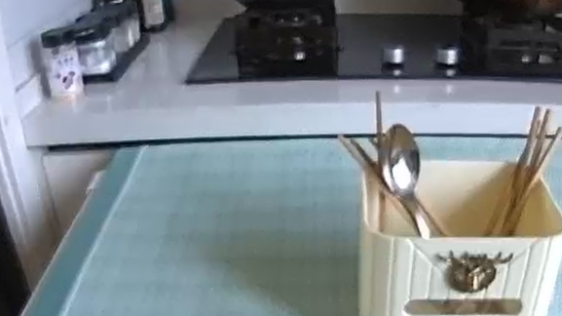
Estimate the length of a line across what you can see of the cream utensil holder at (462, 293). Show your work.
Real size ~ 16.1 cm
Edge pixels: (359, 259), (561, 259)
Size in the image = 561 - 359 = 202 px
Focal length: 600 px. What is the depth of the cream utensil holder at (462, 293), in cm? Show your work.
Distance from the camera = focal length * real size / size in the image = 600 * 16.1 / 202 = 47.8 cm
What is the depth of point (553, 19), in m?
1.007
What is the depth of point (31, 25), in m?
0.885
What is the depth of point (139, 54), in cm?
109.5
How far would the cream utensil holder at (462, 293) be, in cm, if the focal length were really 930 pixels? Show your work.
Distance from the camera = focal length * real size / size in the image = 930 * 16.1 / 202 = 74.1 cm
